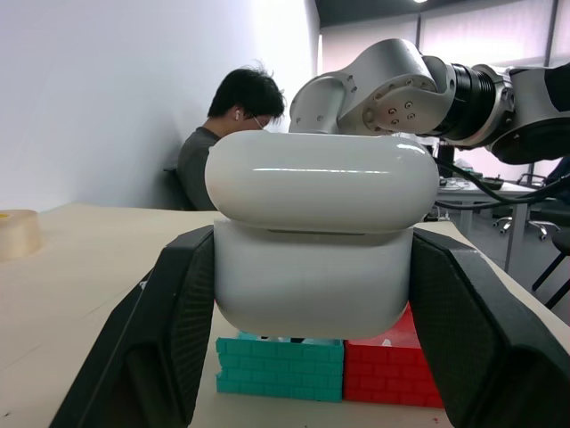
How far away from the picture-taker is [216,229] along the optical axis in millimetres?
90

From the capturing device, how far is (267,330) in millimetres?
89

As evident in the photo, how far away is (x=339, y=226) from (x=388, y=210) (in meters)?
0.011

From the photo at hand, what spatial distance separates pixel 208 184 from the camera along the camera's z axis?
0.082 metres

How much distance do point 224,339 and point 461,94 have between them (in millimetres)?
250

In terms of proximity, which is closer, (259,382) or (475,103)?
(259,382)

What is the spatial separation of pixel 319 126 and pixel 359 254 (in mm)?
203

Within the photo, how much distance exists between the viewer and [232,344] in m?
0.210

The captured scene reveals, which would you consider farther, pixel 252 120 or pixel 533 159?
pixel 252 120

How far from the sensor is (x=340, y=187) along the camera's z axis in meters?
0.075

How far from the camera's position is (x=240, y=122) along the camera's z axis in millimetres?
1032

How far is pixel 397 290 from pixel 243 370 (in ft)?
0.513

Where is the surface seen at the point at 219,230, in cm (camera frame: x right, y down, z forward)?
(-1.6, 0.4, 8.9)

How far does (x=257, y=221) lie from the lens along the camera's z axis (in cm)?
8.1

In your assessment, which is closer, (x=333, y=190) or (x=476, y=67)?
(x=333, y=190)

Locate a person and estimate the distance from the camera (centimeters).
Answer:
[228, 125], 103.4 centimeters

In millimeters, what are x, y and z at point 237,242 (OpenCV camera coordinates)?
(-11, 7, 87)

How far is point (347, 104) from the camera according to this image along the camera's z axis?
270 mm

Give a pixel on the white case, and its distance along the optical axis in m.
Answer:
[314,228], 0.081 m
